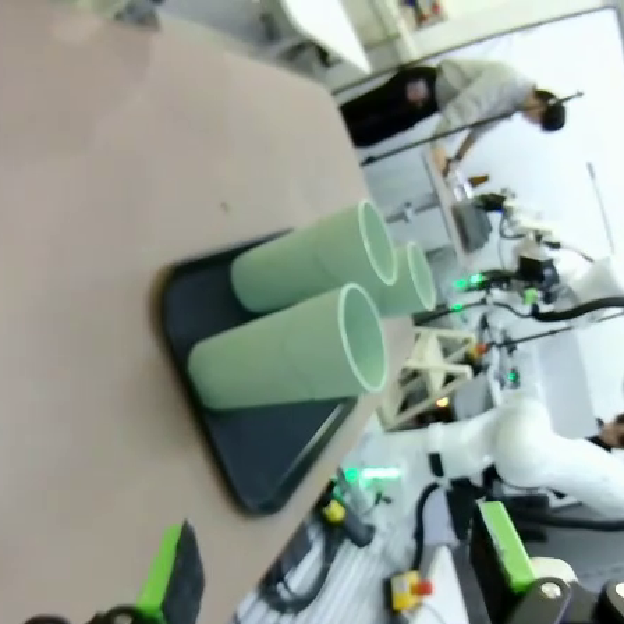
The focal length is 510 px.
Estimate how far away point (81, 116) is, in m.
0.392
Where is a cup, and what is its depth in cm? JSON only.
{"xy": [318, 348], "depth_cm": 37.3}
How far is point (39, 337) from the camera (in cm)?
32.3
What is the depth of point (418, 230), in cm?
298.9
